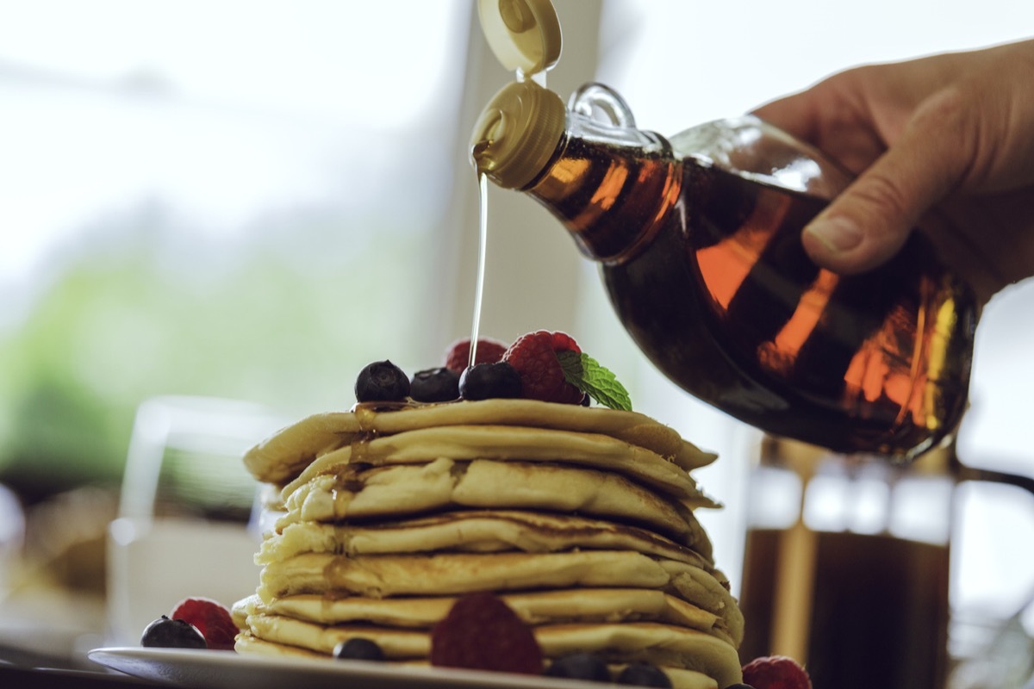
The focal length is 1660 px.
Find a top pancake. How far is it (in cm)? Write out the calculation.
Location: (434, 415)
Edge pixels: (244, 456), (707, 452)
Span in pixels = sqrt((707 - 244)**2 + (456 - 452)**2) = 463 px
Real span ~ 12.2 cm
Distance = focal length * real span / span in pixels = 1660 * 12.2 / 463 = 43.7 cm
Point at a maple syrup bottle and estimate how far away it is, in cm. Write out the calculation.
Location: (744, 270)
Edge pixels: (491, 102), (958, 419)
Span in pixels = sqrt((958 - 491)**2 + (419 - 102)**2) = 564 px
Real span ~ 16.8 cm
Distance = focal length * real span / span in pixels = 1660 * 16.8 / 564 = 49.4 cm
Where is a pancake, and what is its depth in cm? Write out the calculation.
Location: (519, 601)
Edge pixels: (233, 610), (738, 630)
Span in pixels = sqrt((738 - 233)**2 + (630 - 610)**2) = 505 px
Real span ~ 12.5 cm
Distance = focal length * real span / span in pixels = 1660 * 12.5 / 505 = 41.1 cm
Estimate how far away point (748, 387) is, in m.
0.497
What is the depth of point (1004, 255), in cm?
66.8
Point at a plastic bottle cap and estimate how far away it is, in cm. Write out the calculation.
Location: (517, 133)
Edge pixels: (491, 179), (543, 88)
Span in pixels = sqrt((543 - 491)**2 + (179 - 88)**2) = 105 px
Real span ~ 2.8 cm
Distance = focal length * real span / span in pixels = 1660 * 2.8 / 105 = 44.3 cm
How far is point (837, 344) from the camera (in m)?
0.495
